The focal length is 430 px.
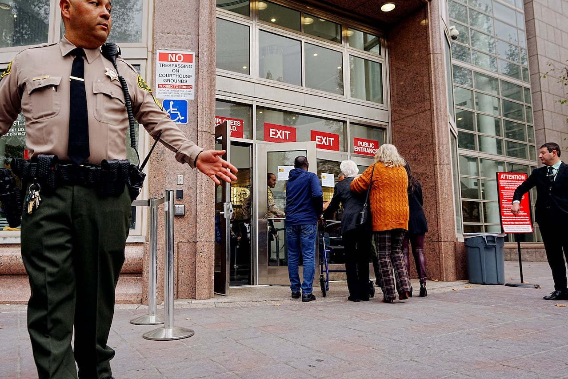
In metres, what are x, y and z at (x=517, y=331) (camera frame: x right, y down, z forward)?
(2.04, 1.25, 3.89)

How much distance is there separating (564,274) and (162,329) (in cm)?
523

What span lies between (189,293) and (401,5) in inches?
294

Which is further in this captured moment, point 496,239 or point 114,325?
point 496,239

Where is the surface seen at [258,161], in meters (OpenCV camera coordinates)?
(-0.49, -0.53, 8.07)

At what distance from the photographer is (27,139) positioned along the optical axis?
209cm

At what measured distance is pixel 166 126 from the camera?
2.52 metres

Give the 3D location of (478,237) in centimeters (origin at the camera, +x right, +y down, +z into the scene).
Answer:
(362, 90, 826)

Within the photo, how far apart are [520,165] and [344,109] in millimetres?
8732

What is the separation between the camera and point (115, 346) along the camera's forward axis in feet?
11.0

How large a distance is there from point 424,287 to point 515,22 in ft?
45.3

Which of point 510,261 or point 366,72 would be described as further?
point 510,261

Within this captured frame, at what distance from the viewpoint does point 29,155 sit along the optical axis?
2.09m

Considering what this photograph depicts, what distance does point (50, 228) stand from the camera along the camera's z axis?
77.2 inches

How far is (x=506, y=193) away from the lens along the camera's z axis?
27.5 ft

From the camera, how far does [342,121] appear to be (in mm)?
9554

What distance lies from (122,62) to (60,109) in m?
0.54

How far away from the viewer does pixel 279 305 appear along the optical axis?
5508 mm

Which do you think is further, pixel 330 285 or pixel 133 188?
pixel 330 285

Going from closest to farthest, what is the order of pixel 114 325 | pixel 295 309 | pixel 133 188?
1. pixel 133 188
2. pixel 114 325
3. pixel 295 309

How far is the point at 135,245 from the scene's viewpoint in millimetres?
5923

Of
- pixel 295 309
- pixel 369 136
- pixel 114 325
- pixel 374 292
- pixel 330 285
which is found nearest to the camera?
pixel 114 325

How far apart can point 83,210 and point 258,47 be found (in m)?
7.13
